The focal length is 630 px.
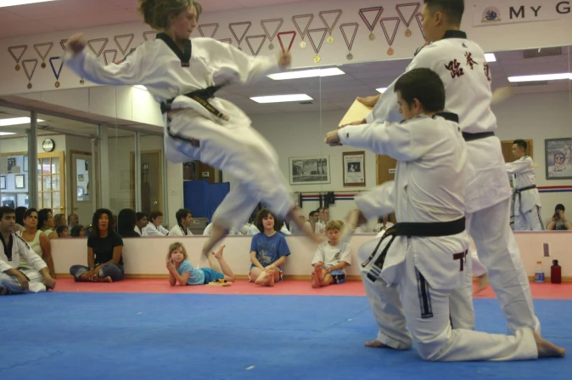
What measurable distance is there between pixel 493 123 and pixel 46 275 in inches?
242

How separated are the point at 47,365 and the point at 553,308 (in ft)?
13.2

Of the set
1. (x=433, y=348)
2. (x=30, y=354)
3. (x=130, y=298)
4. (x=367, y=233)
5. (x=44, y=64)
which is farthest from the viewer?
(x=44, y=64)

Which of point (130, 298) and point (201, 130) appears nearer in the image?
point (201, 130)

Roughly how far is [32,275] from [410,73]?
6224 mm

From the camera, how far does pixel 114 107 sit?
31.9 ft

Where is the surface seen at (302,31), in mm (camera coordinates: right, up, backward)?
(218, 2083, -8314)

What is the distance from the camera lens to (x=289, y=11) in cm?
835

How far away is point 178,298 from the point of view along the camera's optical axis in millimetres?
6708

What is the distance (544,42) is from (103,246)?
21.1 ft

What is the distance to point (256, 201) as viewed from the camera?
12.3 ft

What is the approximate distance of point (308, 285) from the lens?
25.2ft

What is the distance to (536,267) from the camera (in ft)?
24.6

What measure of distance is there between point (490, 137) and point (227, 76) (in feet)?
5.22

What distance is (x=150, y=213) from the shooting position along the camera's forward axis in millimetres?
9409

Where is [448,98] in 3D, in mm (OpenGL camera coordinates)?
(881, 497, -3414)

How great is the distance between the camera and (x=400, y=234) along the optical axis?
3323 mm

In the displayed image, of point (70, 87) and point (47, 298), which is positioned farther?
point (70, 87)

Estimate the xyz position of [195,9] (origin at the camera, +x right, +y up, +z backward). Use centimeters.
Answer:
(-53, 105, -368)

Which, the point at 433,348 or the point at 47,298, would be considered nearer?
the point at 433,348

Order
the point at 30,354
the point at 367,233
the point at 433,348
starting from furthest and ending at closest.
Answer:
the point at 367,233 > the point at 30,354 > the point at 433,348

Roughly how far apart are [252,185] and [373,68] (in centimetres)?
493

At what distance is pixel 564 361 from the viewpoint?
10.8ft
